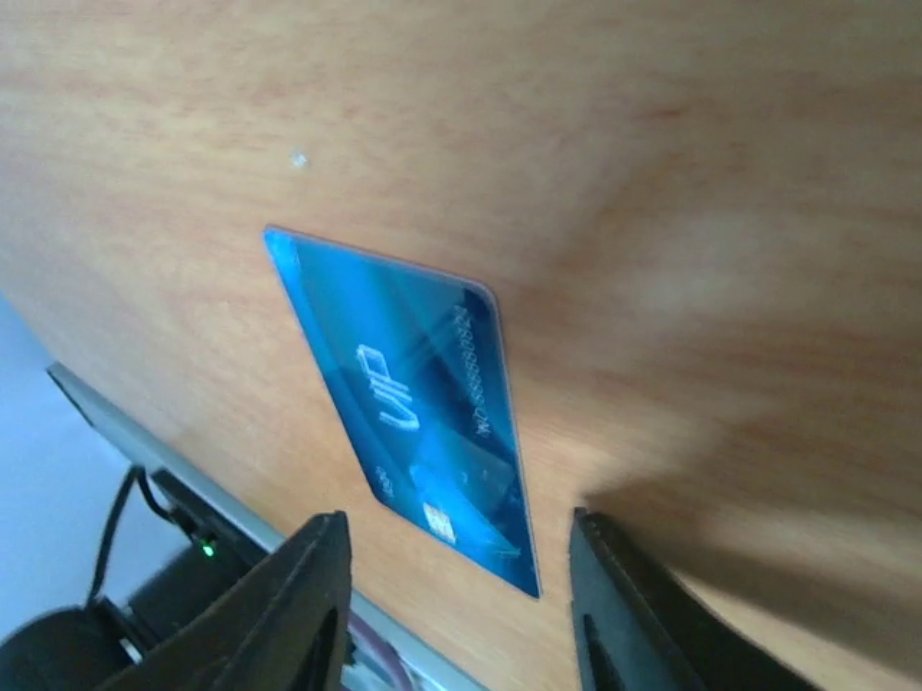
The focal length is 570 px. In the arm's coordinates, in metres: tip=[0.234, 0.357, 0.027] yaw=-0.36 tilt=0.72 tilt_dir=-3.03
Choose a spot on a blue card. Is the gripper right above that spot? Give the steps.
Blue card: at (418, 411)
Going straight down, the gripper lands at: (512, 480)
Gap right in the picture ≈ -0.022 m
Gap up in the picture ≈ 0.005 m
Picture right, in the arm's axes = (cos(yaw), sin(yaw)) = (cos(-0.36), sin(-0.36)) = (0.936, -0.352)
Picture up, in the arm's axes = (-sin(yaw), cos(yaw)) = (0.352, 0.936)
Move = gap right × picture right + gap up × picture up = -0.022 × (0.936, -0.352) + 0.005 × (0.352, 0.936) = (-0.019, 0.012) m
New position = tip + move = (0.234, 0.357) + (-0.019, 0.012) = (0.215, 0.369) m
Length of the move = √((-0.019)² + 0.012²) = 0.022 m
Lined up (within 0.02 m)? 0.022 ≥ 0.02, so no
